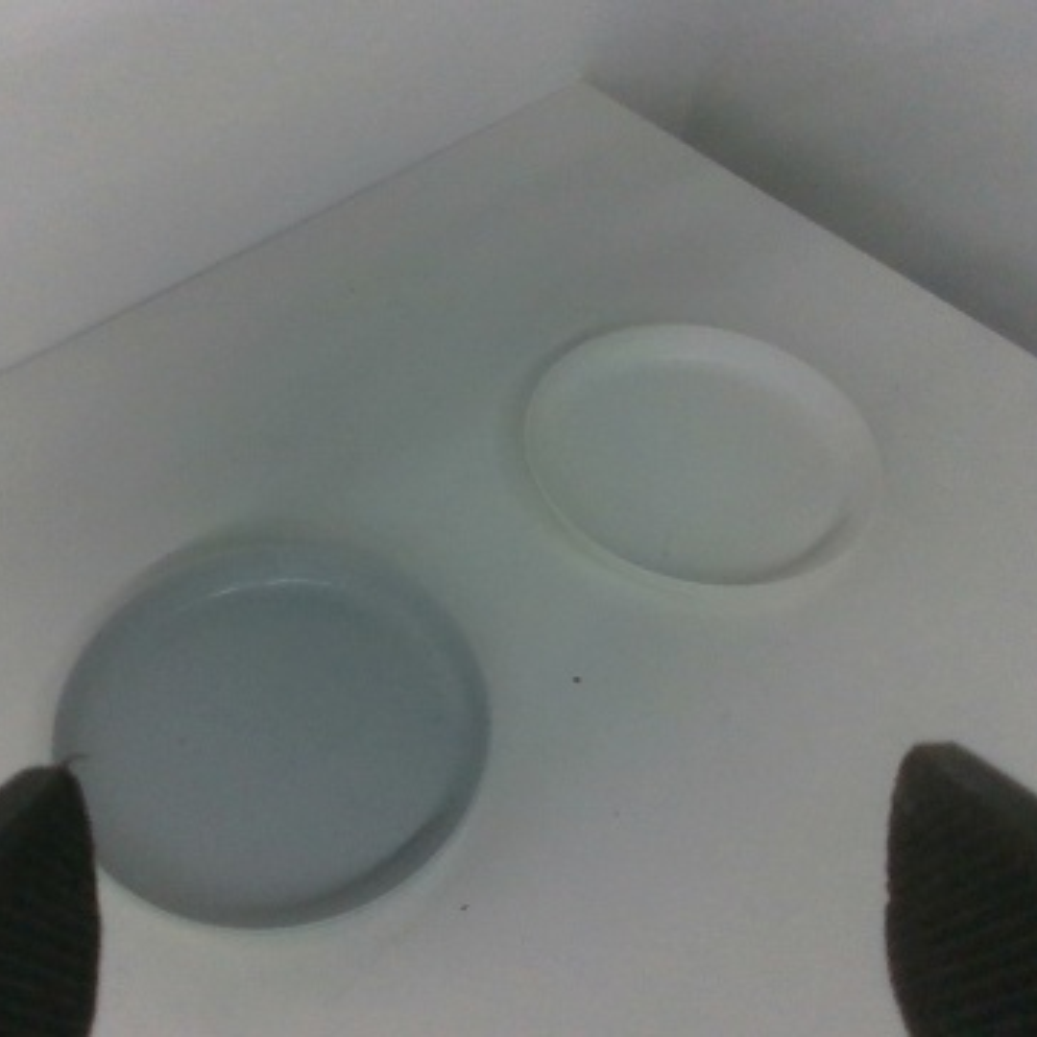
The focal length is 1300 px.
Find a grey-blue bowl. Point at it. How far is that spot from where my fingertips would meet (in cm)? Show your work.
Where the fingertips would meet: at (489, 859), depth ≈ 11.9 cm
Grey-blue bowl: at (272, 718), depth ≈ 60.3 cm
Forward = object depth - fingertip depth = 60.3 - 11.9 = 48.4 cm
Right of the fingertips ≈ -8.4 cm
Down from the fingertips ≈ 6.1 cm
Straight-line distance = sqrt(forward^2 + right^2 + down^2) = sqrt(48.4^2 + (-8.4)^2 + 6.1^2) = 49.5 cm
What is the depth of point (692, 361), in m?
0.73
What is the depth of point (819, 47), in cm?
92.0
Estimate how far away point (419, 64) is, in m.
0.82
